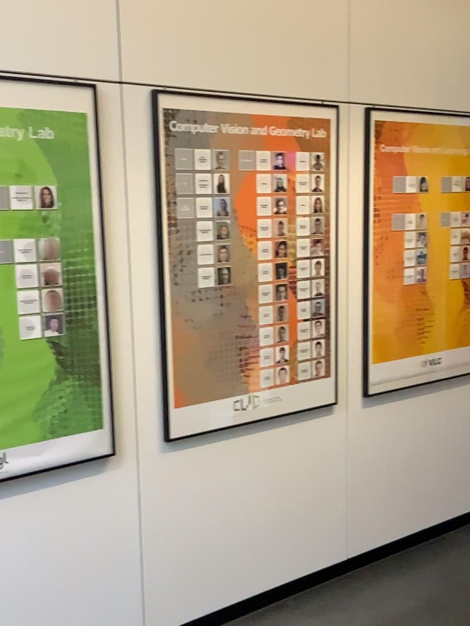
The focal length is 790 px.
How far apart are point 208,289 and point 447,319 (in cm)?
153

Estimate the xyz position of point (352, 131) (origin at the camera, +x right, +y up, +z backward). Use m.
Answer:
(0.51, 0.79, -3.46)

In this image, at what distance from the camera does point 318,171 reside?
132 inches

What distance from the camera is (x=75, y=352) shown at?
106 inches

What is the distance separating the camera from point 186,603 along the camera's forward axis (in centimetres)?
313

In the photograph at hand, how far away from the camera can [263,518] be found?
3347 millimetres

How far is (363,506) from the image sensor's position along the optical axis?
3.74m

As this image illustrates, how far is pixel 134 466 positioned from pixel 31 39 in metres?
1.53

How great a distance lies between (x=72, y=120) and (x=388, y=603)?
93.7 inches

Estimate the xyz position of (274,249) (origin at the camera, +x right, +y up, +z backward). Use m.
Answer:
(0.16, 0.26, -3.22)

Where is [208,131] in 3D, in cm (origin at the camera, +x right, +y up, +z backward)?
(-10, 68, -297)

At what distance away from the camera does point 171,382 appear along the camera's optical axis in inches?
117

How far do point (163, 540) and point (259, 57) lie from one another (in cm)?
192

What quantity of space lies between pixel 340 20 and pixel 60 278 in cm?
169

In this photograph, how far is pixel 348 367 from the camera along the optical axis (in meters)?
3.58

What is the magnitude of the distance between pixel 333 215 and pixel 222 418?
3.32 feet

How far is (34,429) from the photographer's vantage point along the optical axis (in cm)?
262

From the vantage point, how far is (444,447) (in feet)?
13.4
